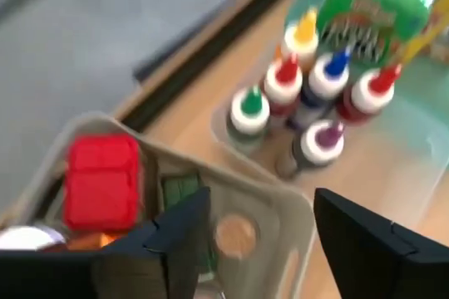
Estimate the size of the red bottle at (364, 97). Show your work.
Real span ≈ 5.8 cm
Edge pixels: (340, 117), (400, 70)
Span in pixels = √((400 − 340)² + (117 − 70)²) = 76 px
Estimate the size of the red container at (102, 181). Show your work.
Real span ≈ 6.5 cm
Edge pixels: (102, 135), (102, 230)
Span in pixels = 230 − 135 = 95 px
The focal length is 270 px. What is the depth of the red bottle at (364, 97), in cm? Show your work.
Distance = focal length × real span / span in pixels = 270 × 5.8 / 76 = 20.6 cm
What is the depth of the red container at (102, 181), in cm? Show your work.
Distance = focal length × real span / span in pixels = 270 × 6.5 / 95 = 18.5 cm
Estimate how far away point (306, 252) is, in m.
0.184
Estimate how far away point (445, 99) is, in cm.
31.3
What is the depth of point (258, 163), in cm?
27.9
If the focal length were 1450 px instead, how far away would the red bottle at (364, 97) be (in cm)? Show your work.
Distance = focal length × real span / span in pixels = 1450 × 5.8 / 76 = 110.7 cm
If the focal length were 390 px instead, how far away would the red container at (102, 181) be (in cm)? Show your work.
Distance = focal length × real span / span in pixels = 390 × 6.5 / 95 = 26.7 cm
